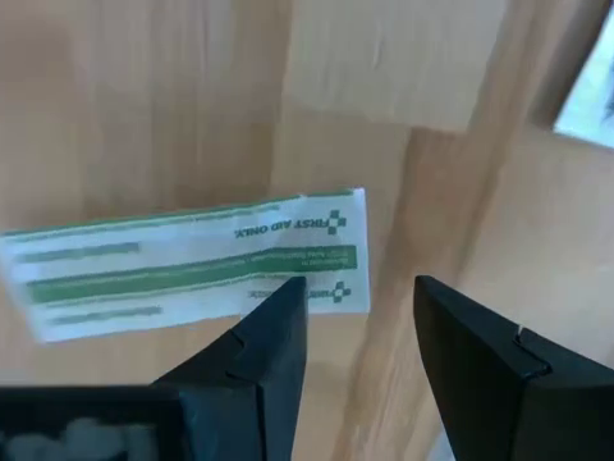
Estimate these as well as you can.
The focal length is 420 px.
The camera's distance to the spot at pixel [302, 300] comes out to 9 cm.
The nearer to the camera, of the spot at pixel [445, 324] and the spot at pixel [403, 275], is the spot at pixel [445, 324].
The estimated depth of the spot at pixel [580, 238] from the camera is 11 cm.
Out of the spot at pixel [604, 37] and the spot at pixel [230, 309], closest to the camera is the spot at pixel [604, 37].
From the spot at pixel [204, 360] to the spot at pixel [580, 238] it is 10 cm.
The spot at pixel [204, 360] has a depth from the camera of 7 cm.
